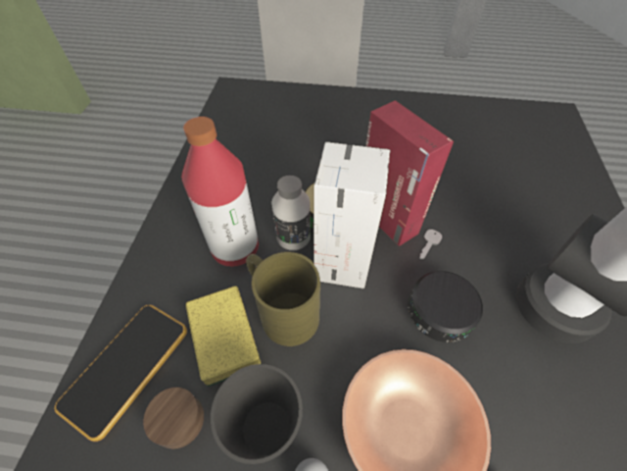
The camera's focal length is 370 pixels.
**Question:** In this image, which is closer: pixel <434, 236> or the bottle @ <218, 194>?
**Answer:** bottle @ <218, 194>

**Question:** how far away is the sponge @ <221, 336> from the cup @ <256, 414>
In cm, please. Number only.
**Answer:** 9.4

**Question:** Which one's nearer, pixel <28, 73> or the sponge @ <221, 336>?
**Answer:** sponge @ <221, 336>

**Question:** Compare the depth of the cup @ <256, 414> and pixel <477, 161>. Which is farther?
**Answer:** pixel <477, 161>

